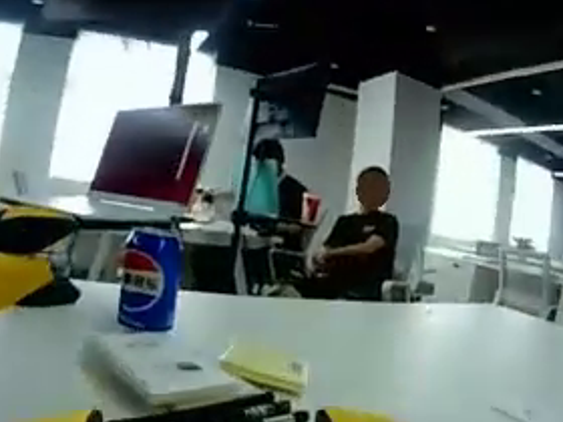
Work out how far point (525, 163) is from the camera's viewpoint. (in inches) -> 209.0in or so.
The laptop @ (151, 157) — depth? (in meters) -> 0.875m from the camera.
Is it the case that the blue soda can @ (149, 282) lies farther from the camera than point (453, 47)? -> No
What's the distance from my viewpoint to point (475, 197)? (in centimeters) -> About 515.5cm.
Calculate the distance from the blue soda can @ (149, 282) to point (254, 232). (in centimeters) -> It's about 181.0cm.
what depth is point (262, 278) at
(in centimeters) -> Its depth is about 242.0cm.
